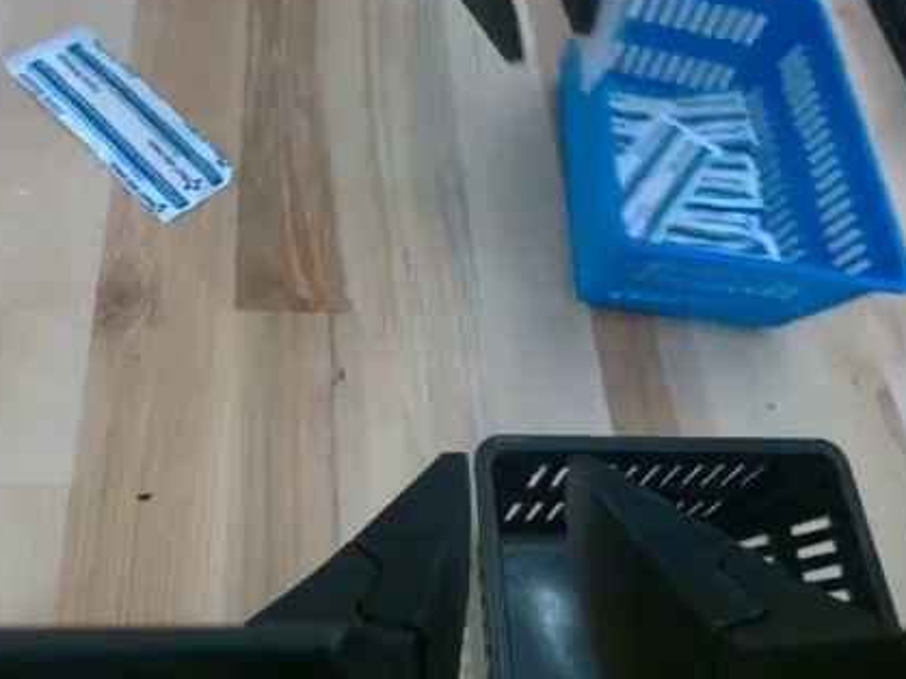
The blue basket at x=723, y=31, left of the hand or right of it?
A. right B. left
A. right
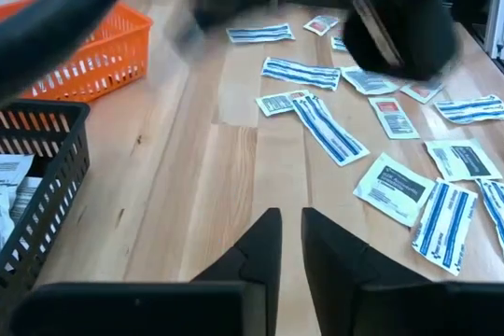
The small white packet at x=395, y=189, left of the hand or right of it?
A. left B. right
B. right
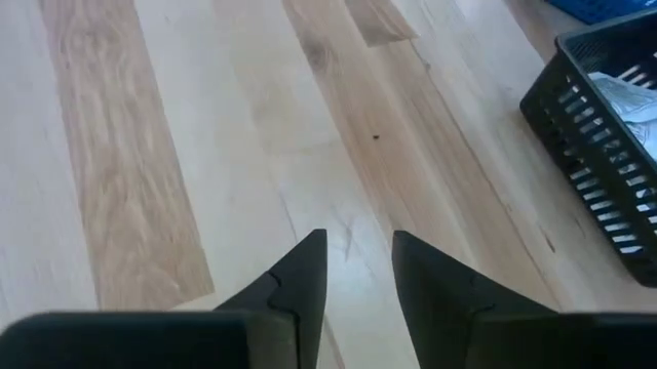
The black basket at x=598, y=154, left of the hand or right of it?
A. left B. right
B. right
